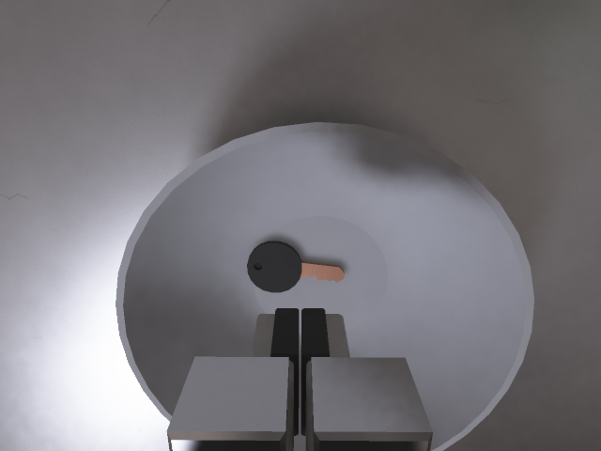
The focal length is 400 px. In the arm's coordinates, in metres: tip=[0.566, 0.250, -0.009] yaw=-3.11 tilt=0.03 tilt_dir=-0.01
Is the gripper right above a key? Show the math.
Key: at (285, 268)
Spot straight below the gripper: (305, 246)
Gap right in the image: about -0.009 m
Gap up in the image: about -0.011 m
Image right, in the arm's axes = (cos(yaw), sin(yaw)) = (cos(-3.11), sin(-3.11)) = (-1.000, -0.032)
Image up, in the arm's axes = (-sin(yaw), cos(yaw)) = (0.032, -1.000)
Move = gap right * image right + gap up * image up = -0.009 * (-1.000, -0.032) + (-0.011) * (0.032, -1.000) = (0.009, 0.011) m
Goal = tip + move = (0.566, 0.250) + (0.009, 0.011) = (0.575, 0.261) m
Distance to move = sqrt(0.009^2 + 0.011^2) = 0.014 m
Lined up (within 0.02 m)? 0.014 < 0.02, so yes
